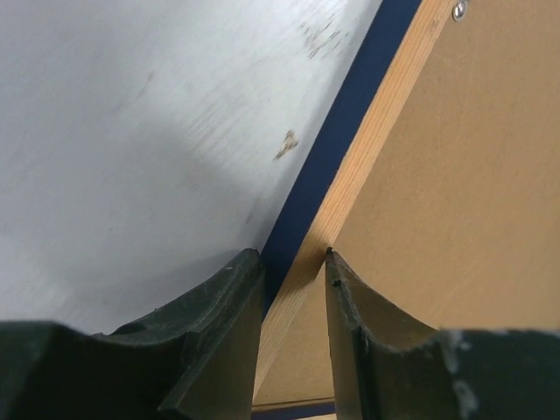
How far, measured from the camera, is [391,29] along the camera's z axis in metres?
0.133

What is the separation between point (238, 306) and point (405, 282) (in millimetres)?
136

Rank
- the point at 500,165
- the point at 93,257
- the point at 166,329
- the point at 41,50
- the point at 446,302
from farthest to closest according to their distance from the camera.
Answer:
the point at 446,302, the point at 500,165, the point at 93,257, the point at 41,50, the point at 166,329

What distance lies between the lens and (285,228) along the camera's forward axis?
0.487 ft

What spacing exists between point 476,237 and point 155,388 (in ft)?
0.741

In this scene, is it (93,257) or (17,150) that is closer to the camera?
(17,150)

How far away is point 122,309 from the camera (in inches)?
5.22

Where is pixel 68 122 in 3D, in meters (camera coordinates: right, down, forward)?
(-0.056, -0.023, 0.103)

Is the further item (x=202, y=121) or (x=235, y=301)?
(x=202, y=121)

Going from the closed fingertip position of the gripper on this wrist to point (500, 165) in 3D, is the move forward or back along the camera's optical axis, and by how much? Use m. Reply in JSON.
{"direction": "forward", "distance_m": 0.062}

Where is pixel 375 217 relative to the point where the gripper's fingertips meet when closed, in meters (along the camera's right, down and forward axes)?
(0.039, -0.015, 0.022)

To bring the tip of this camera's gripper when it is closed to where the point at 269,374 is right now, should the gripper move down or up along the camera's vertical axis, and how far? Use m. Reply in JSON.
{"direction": "down", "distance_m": 0.059}

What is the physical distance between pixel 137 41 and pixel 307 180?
0.072 metres

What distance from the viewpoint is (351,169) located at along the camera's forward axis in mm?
143

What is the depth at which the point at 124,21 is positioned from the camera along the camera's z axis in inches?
3.94

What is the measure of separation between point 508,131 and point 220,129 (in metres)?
0.167

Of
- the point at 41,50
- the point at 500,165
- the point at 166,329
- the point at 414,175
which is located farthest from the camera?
the point at 500,165

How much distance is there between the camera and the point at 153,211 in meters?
0.124

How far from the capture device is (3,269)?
0.110 meters

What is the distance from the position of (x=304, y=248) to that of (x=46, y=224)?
0.084 m

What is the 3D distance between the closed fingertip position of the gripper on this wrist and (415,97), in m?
0.084

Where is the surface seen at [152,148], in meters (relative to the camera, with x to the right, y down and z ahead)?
(-0.038, -0.018, 0.116)

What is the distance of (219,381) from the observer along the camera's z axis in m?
0.078

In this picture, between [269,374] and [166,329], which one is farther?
[269,374]

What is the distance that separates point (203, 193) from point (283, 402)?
0.416ft

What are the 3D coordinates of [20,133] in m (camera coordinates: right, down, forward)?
(-0.065, -0.019, 0.099)

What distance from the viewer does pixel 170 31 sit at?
10.6 cm
